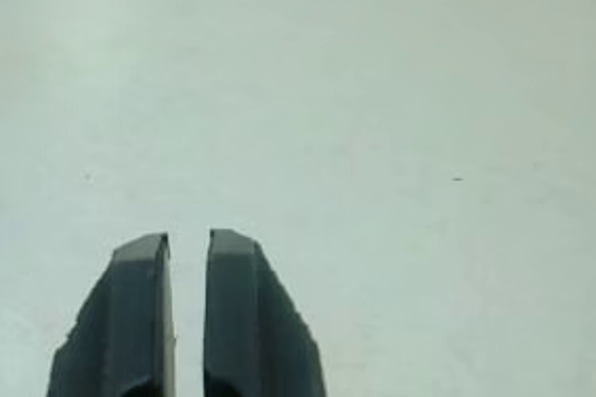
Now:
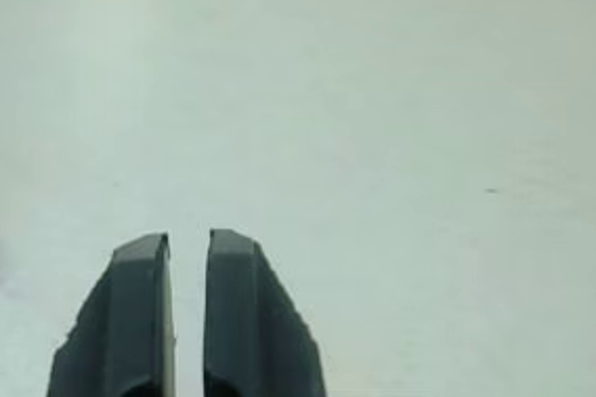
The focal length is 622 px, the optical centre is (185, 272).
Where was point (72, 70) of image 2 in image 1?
[46, 63]
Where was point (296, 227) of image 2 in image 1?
[268, 217]
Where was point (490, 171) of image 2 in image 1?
[459, 159]
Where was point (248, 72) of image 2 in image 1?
[223, 64]
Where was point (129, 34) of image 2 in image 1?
[103, 27]
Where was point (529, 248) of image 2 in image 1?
[497, 235]
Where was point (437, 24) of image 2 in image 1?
[411, 15]
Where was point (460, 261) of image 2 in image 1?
[429, 248]
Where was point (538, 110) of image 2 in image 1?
[508, 99]
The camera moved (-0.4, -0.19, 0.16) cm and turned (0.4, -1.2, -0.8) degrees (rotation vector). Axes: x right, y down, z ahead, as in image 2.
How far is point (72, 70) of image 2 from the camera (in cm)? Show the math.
Same point in image 1: (46, 63)
Lens distortion: small
Corrected for the turn = (46, 63) rotated by (-0.4, 1.2, 0.8) degrees = (63, 67)
Parallax in x = 63 − 72 = -9 px, too small to triangulate
Depth by eye ≈ 26.0 cm
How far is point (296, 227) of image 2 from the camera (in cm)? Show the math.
Same point in image 1: (268, 217)
Lens distortion: small
Corrected for the turn = (268, 217) rotated by (-0.4, 1.2, 0.8) degrees = (282, 222)
Parallax in x = 282 − 296 = -14 px
Pixels from centre = 282 − 185 = 97 px
Depth = (focal length × move right − pixels from centre × move ahead) / parallax = (622 × (-0.4) − 97 × 0.16) / (-14) = (-248.8 − 15.52) / (-14) = -264.32 / (-14) = 18.9 cm
